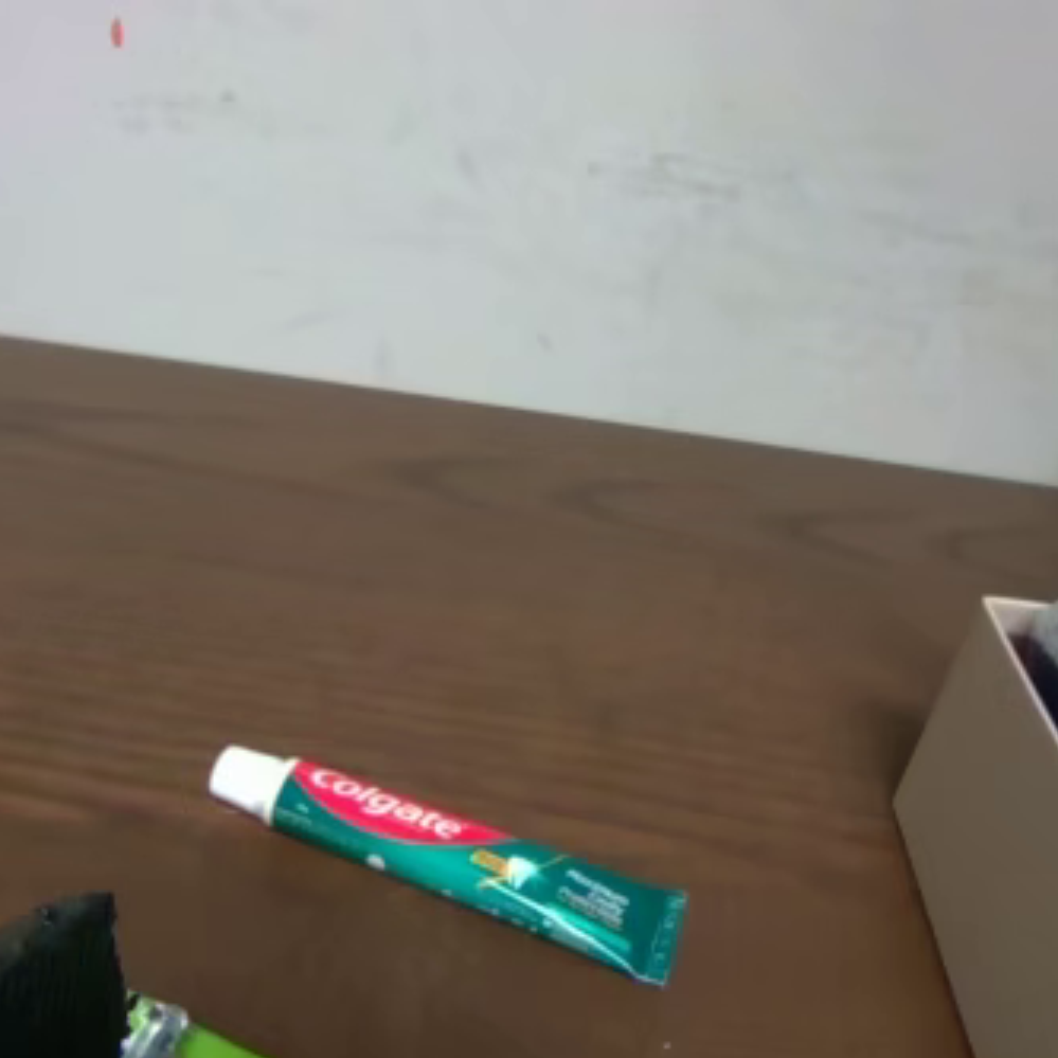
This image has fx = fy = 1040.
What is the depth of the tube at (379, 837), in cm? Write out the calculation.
True span ≈ 14.5 cm
Opposite edges: (212, 779), (674, 940)
Apparent span = √((674 − 212)² + (940 − 779)²) = 489 px
Distance from the camera = focal length × true span ÷ apparent span = 1040 × 14.5 ÷ 489 = 30.8 cm
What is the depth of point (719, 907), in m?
0.320
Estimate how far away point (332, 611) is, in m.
0.413
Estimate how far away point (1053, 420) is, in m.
0.634
